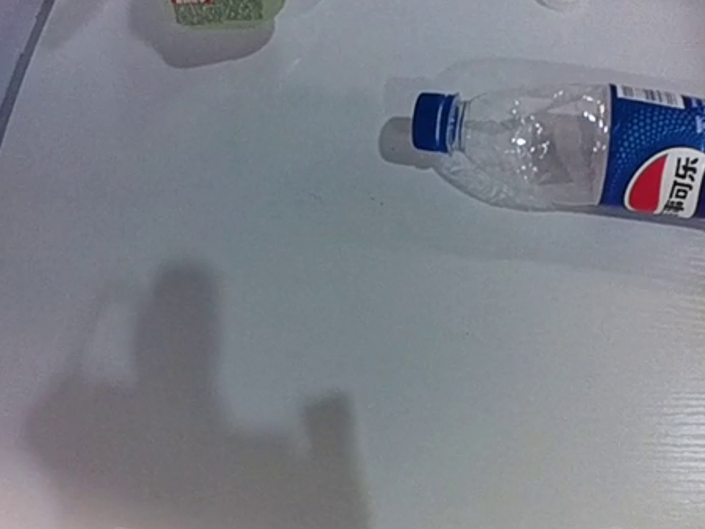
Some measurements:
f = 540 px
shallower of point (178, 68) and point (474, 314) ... point (474, 314)
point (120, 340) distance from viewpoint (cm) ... 32.7
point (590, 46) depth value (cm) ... 28.3
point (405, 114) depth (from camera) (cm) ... 30.5
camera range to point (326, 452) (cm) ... 27.5
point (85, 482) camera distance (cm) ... 31.4
